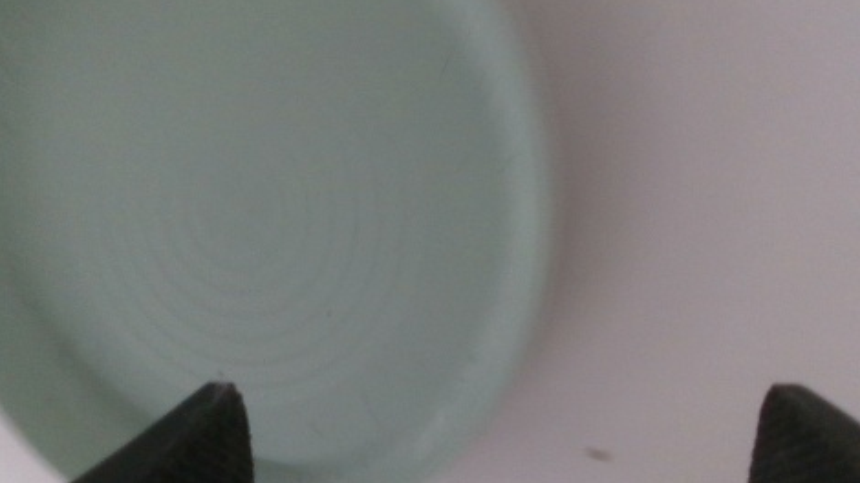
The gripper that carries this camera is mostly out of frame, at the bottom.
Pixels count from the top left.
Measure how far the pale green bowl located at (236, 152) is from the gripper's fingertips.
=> roughly 15.5 cm
